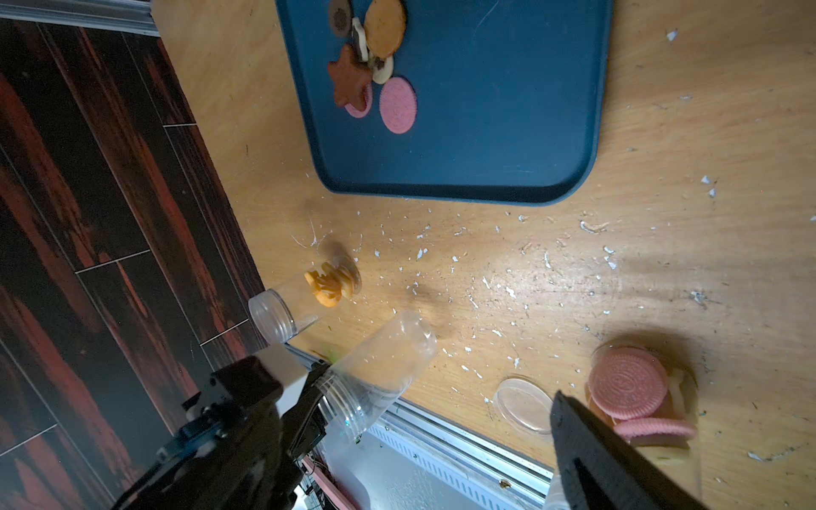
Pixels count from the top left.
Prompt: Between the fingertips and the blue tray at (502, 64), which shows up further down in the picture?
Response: the fingertips

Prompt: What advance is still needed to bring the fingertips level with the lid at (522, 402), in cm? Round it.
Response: 14 centimetres

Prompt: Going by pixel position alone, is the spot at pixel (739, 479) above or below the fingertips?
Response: below

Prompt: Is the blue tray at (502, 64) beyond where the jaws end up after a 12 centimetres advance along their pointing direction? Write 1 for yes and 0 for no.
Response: 1

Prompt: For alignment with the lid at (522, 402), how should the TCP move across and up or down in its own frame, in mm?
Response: 112 millimetres right and 175 millimetres down

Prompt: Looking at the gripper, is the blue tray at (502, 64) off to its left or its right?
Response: right

